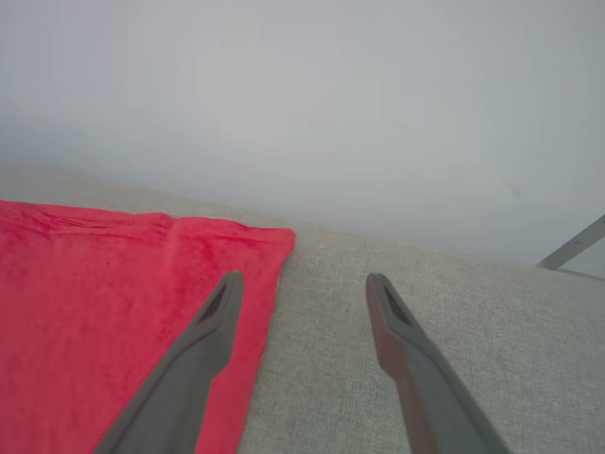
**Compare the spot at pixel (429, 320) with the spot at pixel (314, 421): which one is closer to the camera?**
It looks like the spot at pixel (314, 421) is nearer.

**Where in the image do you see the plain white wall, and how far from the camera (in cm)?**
(300, 94), 29.3 cm

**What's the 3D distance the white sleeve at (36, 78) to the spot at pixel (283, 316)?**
This image doesn't seem to have a white sleeve in it.

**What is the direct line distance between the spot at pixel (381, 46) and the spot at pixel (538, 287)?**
They're about 22.6 cm apart.

